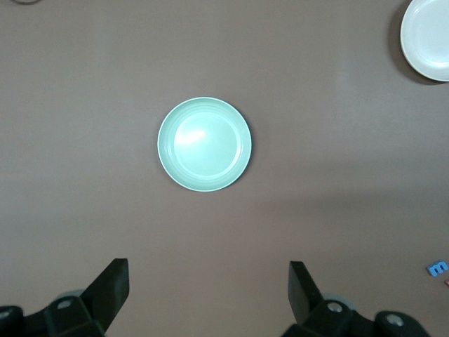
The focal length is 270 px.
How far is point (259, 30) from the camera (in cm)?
57.6
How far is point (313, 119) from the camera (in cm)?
58.9
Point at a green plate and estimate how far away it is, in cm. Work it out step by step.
Location: (205, 136)
Endpoints: (204, 97), (204, 191)
Span in pixels = 191 − 97 = 94 px
Physical span ≈ 20.0 cm
Distance = focal length × physical span ÷ span in pixels = 270 × 20.0 ÷ 94 = 57.4 cm
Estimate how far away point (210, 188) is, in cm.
59.0
